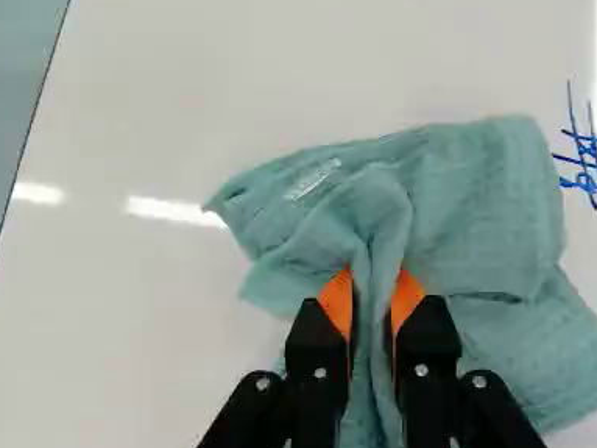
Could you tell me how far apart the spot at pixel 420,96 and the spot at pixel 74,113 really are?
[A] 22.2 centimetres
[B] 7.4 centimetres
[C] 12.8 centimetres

A

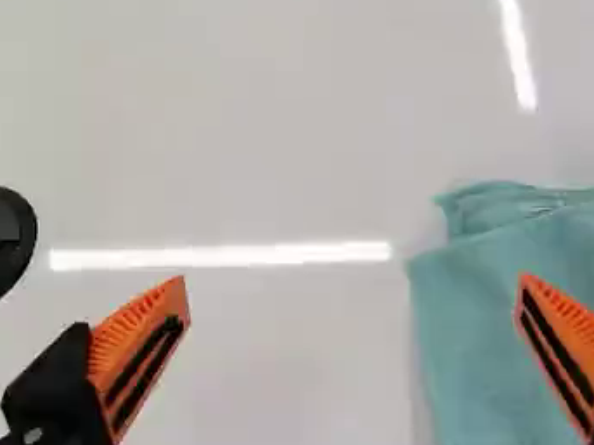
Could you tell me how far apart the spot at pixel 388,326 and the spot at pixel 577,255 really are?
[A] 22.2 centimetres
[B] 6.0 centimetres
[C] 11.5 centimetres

C

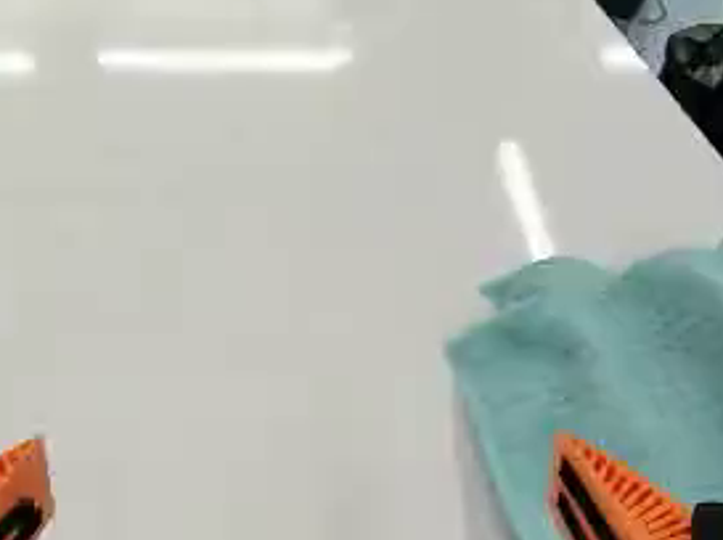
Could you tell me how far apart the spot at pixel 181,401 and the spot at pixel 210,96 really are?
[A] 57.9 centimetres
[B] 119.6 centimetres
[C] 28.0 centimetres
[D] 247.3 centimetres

C

